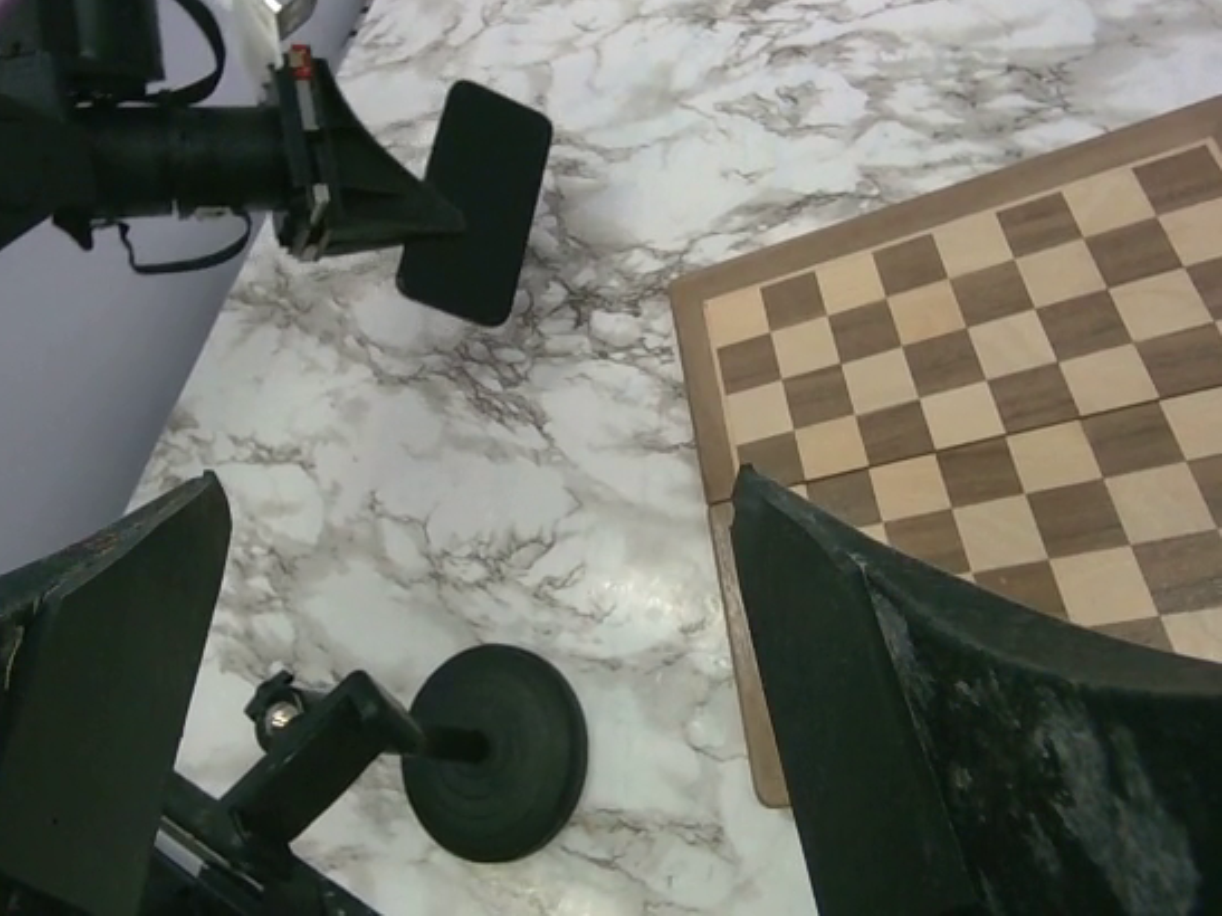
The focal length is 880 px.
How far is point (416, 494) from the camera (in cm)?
58.3
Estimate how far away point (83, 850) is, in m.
0.10
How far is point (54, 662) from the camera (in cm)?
9.5
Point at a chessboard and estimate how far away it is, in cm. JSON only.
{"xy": [977, 367], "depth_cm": 41.9}
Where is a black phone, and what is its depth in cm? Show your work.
Position in the image: (490, 146)
Edges: (440, 193), (530, 218)
Apparent size = sqrt((530 - 440)^2 + (218 - 193)^2) = 93 px
Real size ≈ 5.7 cm
Distance = focal length * real size / apparent size = 880 * 5.7 / 93 = 53.9 cm
